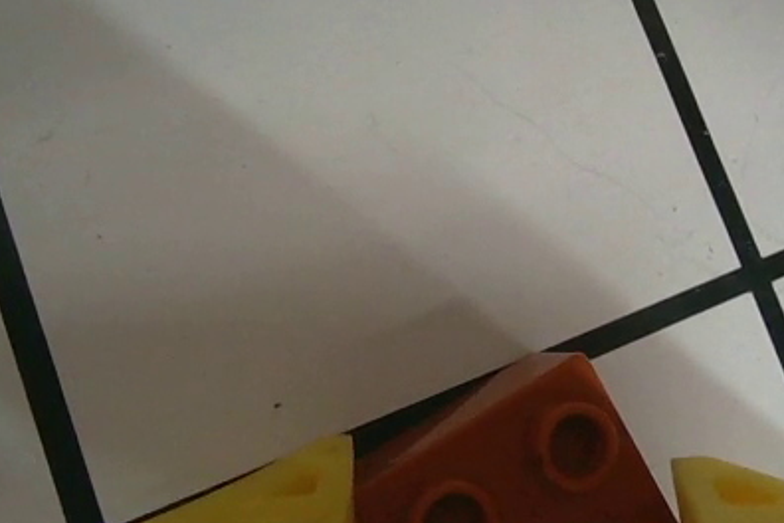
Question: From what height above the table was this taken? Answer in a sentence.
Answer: The camera is at 11.1 centimeters.

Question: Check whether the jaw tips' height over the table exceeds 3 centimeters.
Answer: No

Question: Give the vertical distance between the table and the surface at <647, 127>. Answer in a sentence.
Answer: Its height is 0.0 centimeters.

